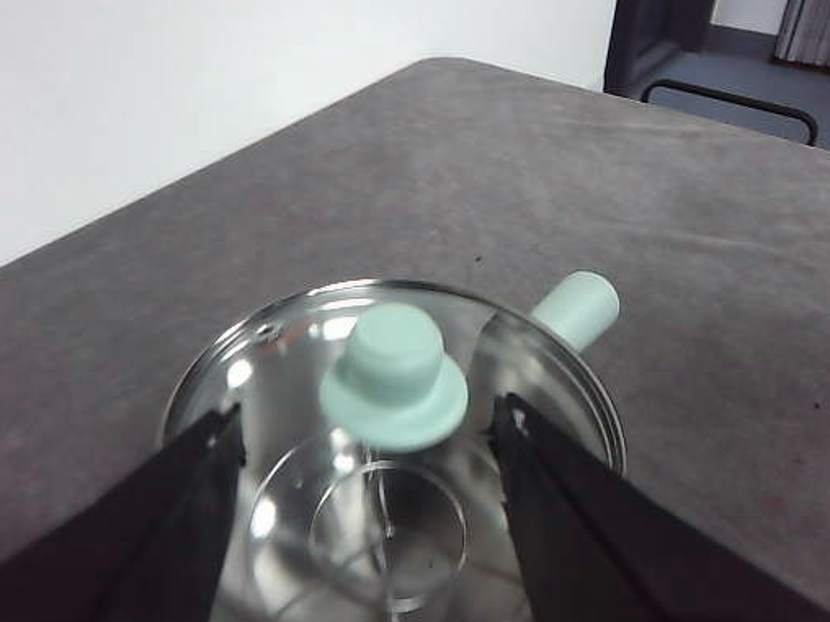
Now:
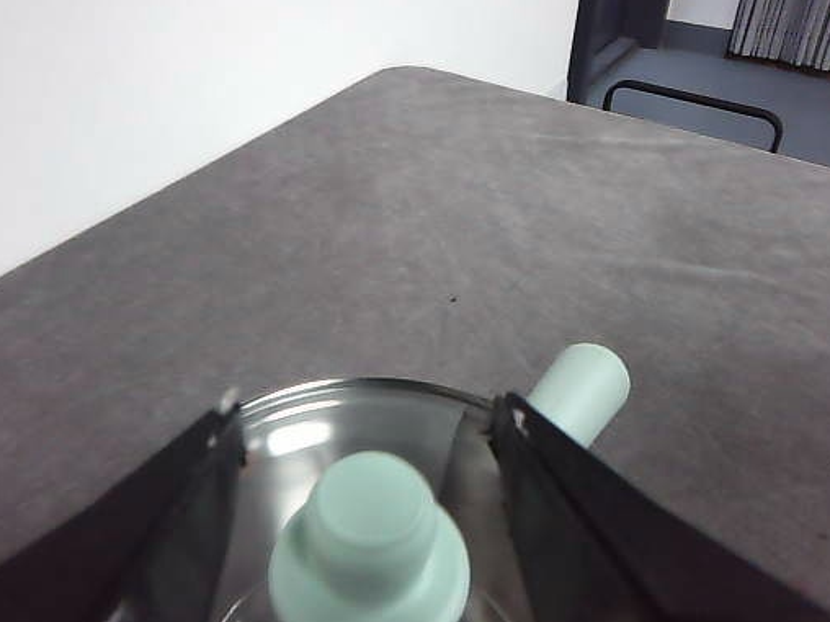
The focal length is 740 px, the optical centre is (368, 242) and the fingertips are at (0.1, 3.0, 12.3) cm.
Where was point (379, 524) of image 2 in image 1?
[402, 343]
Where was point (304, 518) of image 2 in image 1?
[347, 351]
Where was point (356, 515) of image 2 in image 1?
[386, 338]
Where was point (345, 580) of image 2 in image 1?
[376, 387]
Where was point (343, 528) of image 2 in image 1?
[376, 344]
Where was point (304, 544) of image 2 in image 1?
[345, 368]
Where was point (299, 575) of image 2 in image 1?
[342, 391]
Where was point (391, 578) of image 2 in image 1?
[409, 384]
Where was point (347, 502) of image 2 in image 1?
[379, 330]
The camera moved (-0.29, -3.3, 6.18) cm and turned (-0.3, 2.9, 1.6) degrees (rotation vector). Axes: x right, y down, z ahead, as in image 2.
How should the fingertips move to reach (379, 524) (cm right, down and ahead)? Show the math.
In image 1: (402, 343)
Lens distortion: small
With the camera's turn undone = (402, 343) rotated by (0.3, -2.9, -1.6) degrees = (367, 338)
Shift in y = 338 - 524 = -186 px
Pixels from centre = 338 - 242 = 96 px
Depth = (focal length * move down - pixels from centre * move ahead) / shift = (740 * (-3.3) - 96 * 6.18) / (-186) = (-2442 - 593.28) / (-186) = -3035.28 / (-186) = 16.3 cm
Right of the camera = (x - centre x) * depth / focal length = (379 - 368) * 16.3 / 740 = 0.2 cm
Down from the camera = (y - centre y) * depth / focal length = (524 - 242) * 16.3 / 740 = 6.2 cm
Offset = (right, down, depth) - fingertips = (0.2, 6.2, 16.3) - (0.1, 3.0, 12.3) = (0.1, 3.2, 4.0) cm
Would closing now pinch that exact spot? no
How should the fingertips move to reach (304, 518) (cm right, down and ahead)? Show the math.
In image 1: (347, 351)
Lens distortion: small
With the camera's turn undone = (347, 351) rotated by (0.3, -2.9, -1.6) degrees = (312, 348)
Shift in y = 348 - 518 = -170 px
Pixels from centre = 348 - 242 = 106 px
Depth = (focal length * move down - pixels from centre * move ahead) / shift = (740 * (-3.3) - 106 * 6.18) / (-170) = (-2442 - 655.08) / (-170) = -3097.08 / (-170) = 18.2 cm
Right of the camera = (x - centre x) * depth / focal length = (304 - 368) * 18.2 / 740 = -1.6 cm
Down from the camera = (y - centre y) * depth / focal length = (518 - 242) * 18.2 / 740 = 6.8 cm
Offset = (right, down, depth) - fingertips = (-1.6, 6.8, 18.2) - (0.1, 3.0, 12.3) = (-1.7, 3.8, 5.9) cm
Would closing now pinch that exact spot? no
